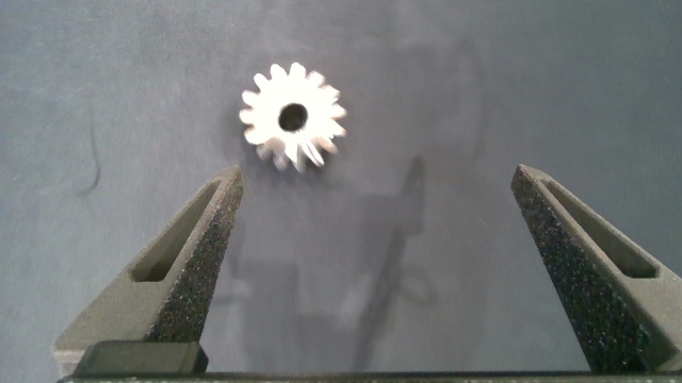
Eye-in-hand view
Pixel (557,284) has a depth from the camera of 10 cm.
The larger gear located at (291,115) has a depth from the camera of 18 cm.
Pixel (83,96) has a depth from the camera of 18 cm.
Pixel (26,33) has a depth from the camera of 17 cm.
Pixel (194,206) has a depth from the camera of 10 cm.
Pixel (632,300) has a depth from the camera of 7 cm.
